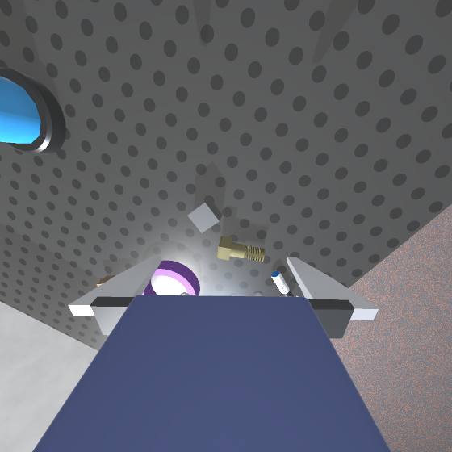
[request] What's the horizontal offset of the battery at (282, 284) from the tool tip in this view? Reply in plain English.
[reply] Something like 3.3 inches to the right.
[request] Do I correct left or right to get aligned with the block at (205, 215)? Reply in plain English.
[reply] For the block at (205, 215), it's left.
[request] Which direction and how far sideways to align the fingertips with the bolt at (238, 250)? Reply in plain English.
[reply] Something like 0.7 inches to the right.
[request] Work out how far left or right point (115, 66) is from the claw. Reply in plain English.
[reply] 4.9 inches to the left or so.
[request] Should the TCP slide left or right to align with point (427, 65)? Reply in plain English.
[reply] From what I can see, right.
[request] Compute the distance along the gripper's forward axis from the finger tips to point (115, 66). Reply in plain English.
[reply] 5.1 inches from the fingertips.
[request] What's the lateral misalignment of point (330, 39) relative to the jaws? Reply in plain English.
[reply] Looks like 4.0 inches to the right.
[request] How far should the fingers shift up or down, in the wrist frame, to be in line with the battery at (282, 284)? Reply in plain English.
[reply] 3.9 inches down.
